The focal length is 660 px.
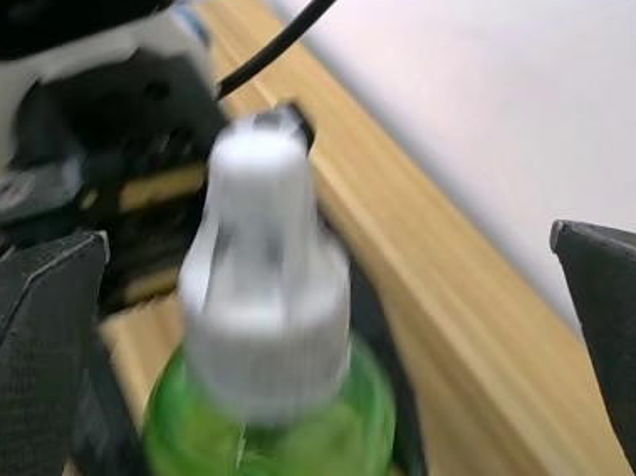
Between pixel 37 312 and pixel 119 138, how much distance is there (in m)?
0.065

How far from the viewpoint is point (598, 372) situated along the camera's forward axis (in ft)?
0.314

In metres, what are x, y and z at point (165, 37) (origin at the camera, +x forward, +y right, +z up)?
(0.151, -0.036, 0.047)

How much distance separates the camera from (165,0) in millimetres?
118

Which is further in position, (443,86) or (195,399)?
(443,86)

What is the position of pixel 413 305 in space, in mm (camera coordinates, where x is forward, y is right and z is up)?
(307, 43, -31)

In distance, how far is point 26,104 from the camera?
0.142 m

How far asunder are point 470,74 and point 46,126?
260 millimetres

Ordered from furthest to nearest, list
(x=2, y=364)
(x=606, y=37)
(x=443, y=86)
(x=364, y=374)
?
(x=443, y=86) > (x=606, y=37) > (x=364, y=374) > (x=2, y=364)

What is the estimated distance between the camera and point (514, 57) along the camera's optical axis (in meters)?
0.309

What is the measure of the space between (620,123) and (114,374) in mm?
221

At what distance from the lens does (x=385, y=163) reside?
1.226 ft

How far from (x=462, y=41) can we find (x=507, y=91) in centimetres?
4.2

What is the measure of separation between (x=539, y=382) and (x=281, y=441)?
197mm

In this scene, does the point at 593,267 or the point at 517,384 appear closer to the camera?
the point at 593,267

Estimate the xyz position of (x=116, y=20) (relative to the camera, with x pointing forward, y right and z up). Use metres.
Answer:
(0.118, -0.038, 0.041)

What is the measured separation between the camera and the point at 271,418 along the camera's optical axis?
0.107m

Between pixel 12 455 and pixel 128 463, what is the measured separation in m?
0.046

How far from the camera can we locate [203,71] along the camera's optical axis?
15.6cm

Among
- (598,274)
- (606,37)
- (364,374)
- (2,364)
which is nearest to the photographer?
(2,364)

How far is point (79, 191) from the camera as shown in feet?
0.415

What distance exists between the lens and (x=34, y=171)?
131mm

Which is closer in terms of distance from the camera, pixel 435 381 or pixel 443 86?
pixel 435 381
